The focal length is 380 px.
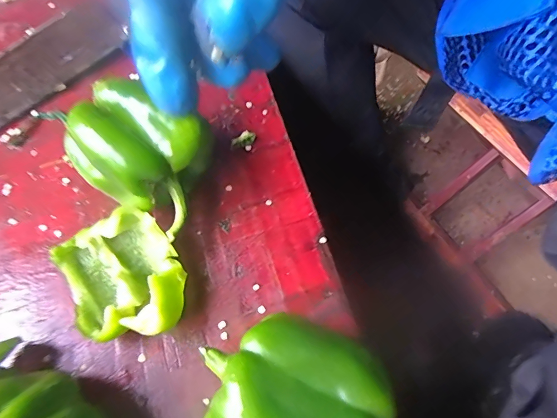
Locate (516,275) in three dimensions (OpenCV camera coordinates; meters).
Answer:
(0.390, 0.108, 0.624)

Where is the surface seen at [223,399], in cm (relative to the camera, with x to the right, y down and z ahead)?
(-2.4, 8.3, 16.6)

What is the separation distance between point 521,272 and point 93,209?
644 millimetres

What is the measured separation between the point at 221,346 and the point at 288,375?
7.6 centimetres

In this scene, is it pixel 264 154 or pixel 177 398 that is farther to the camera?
pixel 264 154

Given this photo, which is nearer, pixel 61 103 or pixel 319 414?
pixel 319 414

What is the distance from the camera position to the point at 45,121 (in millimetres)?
313

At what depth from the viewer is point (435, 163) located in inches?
27.68

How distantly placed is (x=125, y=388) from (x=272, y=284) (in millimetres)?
107

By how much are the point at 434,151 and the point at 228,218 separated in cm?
55.1

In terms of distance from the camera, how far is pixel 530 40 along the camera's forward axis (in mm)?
216

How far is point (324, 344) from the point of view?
0.19 meters

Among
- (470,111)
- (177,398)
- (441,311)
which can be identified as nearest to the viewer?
(177,398)

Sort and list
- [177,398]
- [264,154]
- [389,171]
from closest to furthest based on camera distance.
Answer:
1. [177,398]
2. [264,154]
3. [389,171]

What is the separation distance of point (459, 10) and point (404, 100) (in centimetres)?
52.4

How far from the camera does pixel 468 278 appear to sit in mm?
594

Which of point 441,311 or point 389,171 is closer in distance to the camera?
point 441,311

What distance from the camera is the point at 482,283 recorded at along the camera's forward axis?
1.911 feet

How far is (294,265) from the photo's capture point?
0.26 meters

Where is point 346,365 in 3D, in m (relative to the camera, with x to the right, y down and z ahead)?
(0.032, 0.074, 0.180)

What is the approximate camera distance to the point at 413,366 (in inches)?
21.80

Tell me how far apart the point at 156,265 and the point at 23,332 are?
0.303 feet

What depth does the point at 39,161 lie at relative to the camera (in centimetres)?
29.9
